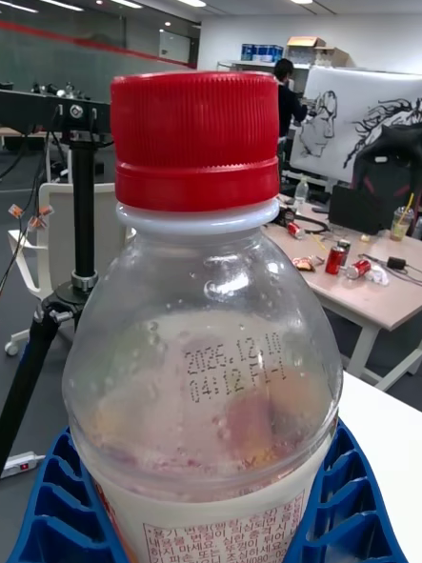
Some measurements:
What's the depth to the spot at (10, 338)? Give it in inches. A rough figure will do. 79 inches
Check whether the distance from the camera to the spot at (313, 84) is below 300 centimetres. no
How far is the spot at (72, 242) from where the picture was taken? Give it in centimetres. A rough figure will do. 160 centimetres
